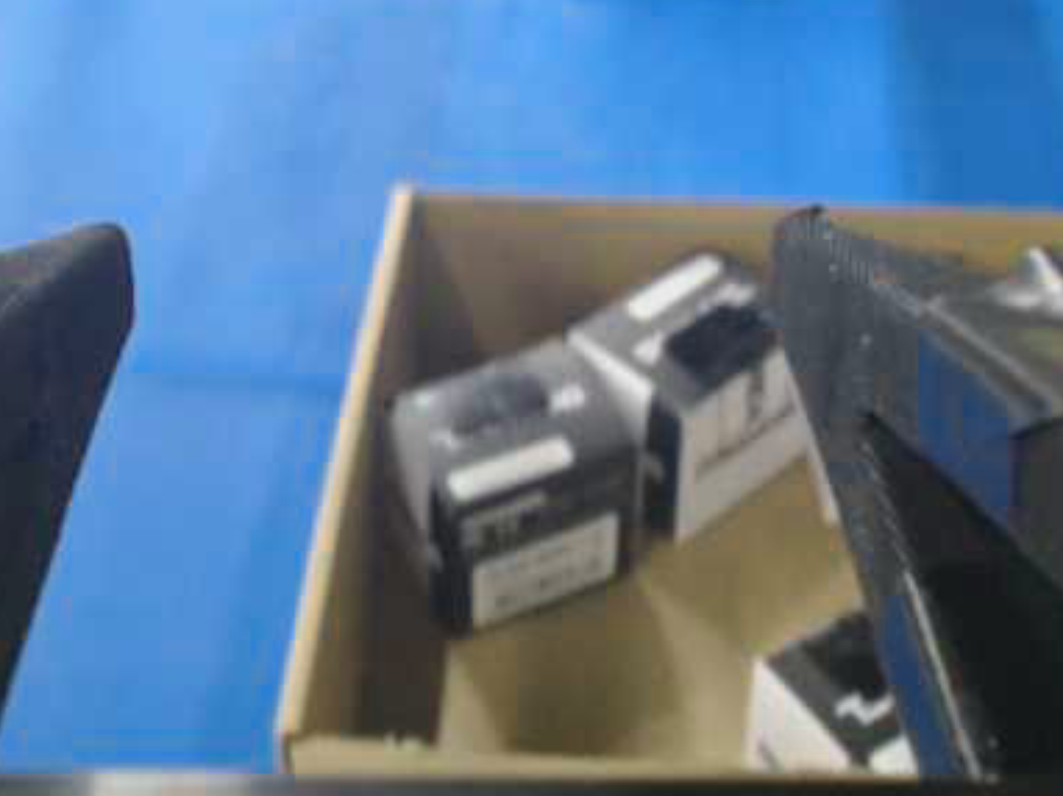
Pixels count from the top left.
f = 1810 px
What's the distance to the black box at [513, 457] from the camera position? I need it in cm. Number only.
48.1
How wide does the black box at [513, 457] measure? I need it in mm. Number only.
71
